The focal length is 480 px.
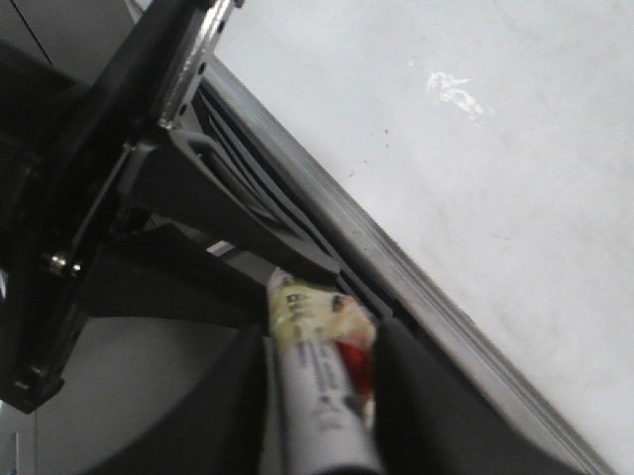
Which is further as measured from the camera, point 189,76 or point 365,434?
point 189,76

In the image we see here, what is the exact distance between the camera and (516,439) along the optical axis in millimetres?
67

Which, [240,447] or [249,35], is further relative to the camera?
[249,35]

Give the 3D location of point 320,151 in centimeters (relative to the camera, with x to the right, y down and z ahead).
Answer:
(0.0, -4.6, 29.5)

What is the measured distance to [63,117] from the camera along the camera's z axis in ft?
0.461

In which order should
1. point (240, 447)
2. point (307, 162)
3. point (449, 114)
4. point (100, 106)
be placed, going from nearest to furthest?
point (240, 447)
point (100, 106)
point (449, 114)
point (307, 162)

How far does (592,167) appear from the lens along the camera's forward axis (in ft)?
0.626

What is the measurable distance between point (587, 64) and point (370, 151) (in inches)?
4.31

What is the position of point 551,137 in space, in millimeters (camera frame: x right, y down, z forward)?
(95, -37, 201)

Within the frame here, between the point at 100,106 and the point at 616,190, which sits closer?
the point at 100,106

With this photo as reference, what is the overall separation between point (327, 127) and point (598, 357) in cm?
18.2

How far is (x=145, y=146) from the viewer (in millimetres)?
142

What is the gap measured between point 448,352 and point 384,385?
0.143 meters

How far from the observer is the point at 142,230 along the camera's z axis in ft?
0.545

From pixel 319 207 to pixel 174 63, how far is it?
0.147 metres

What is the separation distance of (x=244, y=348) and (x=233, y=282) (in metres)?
0.063

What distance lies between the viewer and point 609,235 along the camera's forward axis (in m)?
0.186

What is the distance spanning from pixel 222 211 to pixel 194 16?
0.063m

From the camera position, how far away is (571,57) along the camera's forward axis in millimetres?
197

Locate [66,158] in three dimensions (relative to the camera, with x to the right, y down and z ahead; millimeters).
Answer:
(-71, -19, 136)

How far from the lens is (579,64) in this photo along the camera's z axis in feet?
0.639

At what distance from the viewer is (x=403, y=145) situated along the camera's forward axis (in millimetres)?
251

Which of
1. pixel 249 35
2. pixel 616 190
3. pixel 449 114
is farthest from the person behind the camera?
pixel 249 35
